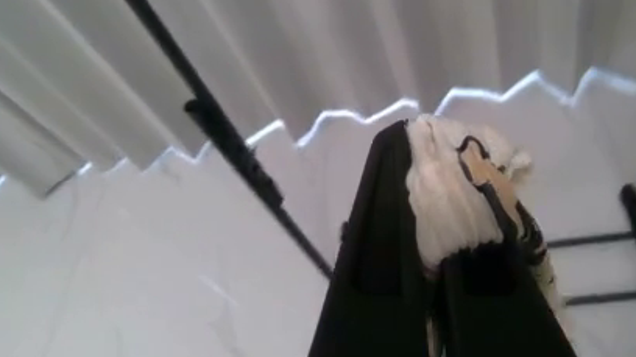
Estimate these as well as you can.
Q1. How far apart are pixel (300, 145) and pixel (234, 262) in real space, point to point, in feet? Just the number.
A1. 1.3

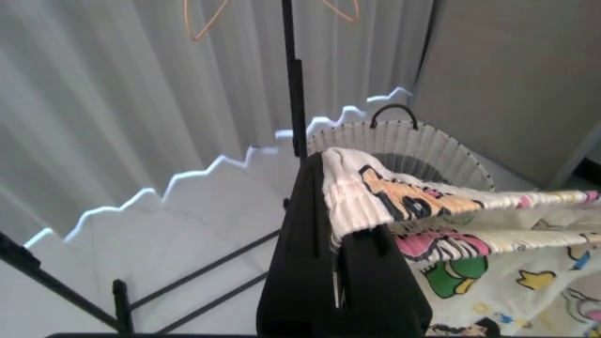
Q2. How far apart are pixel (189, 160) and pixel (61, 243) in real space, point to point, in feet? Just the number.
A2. 2.0

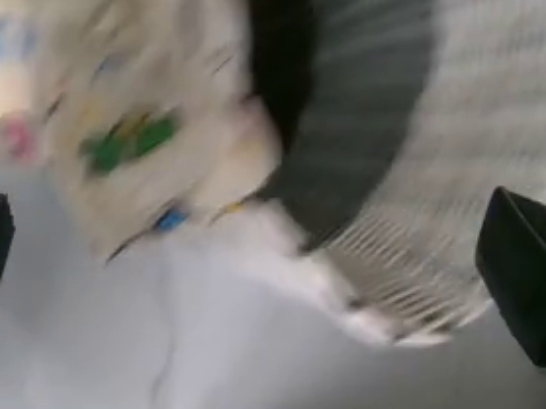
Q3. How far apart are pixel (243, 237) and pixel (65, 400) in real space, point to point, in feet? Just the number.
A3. 1.6

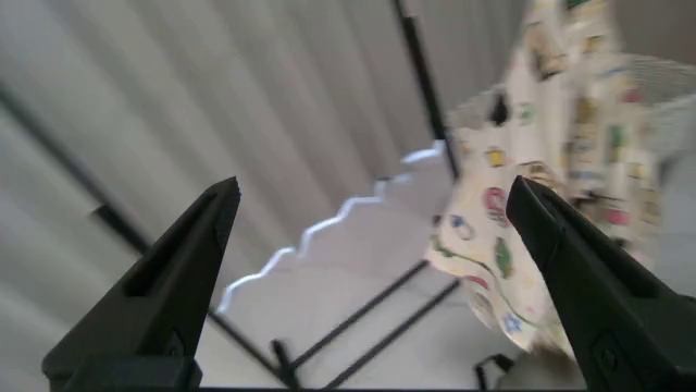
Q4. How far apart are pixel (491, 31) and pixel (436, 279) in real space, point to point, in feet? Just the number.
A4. 3.9

